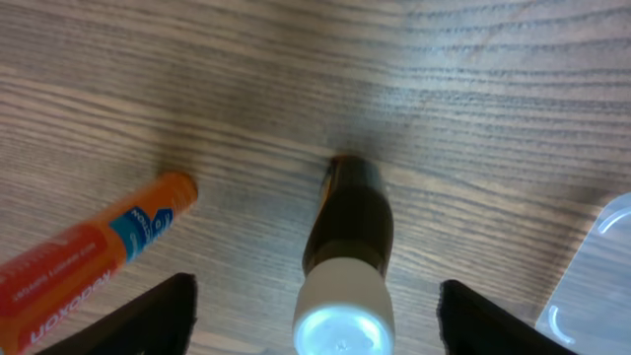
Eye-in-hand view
Operator: If a robot mixed up left and right and fetched what it thought was the left one of the orange tube and the white cap at (342, 316) in this image, which would it bring, the orange tube or the white cap at (342, 316)?
A: the orange tube
B: the white cap
Robot: B
Operator: If someone behind the camera can't find the orange tube, should I say check to the left or right of the white cap at (342, 316)?
A: left
B: right
Robot: A
